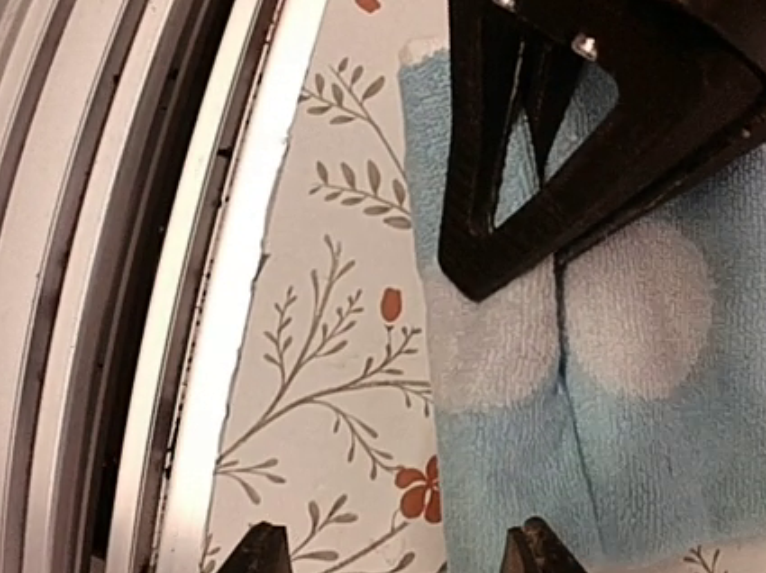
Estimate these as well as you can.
Input: How far left/right, up/down and in/out from the fingertips is the small soft blue spotted towel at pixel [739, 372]? I need it in millimetres.
Output: right 82 mm, up 4 mm and forward 38 mm
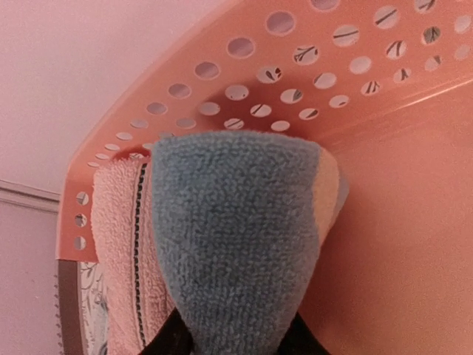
Input: How far left/right, up/down and in/out from the fingertips is the pink towel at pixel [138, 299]? I need it in millimetres.
Output: left 43 mm, down 6 mm and forward 2 mm
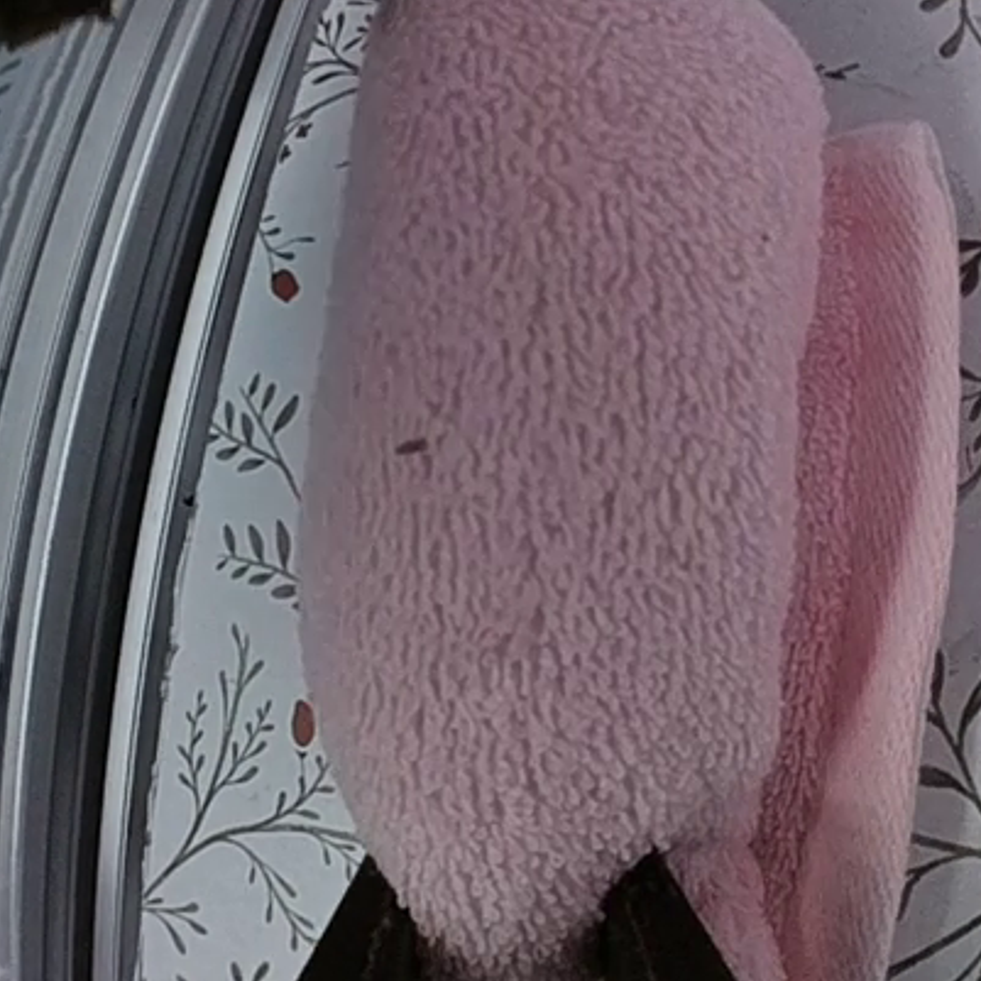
Input: How far left/right, up/down and in/out from the fingertips is the fluffy pink towel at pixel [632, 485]? I need it in millimetres.
Output: right 10 mm, up 53 mm and forward 1 mm
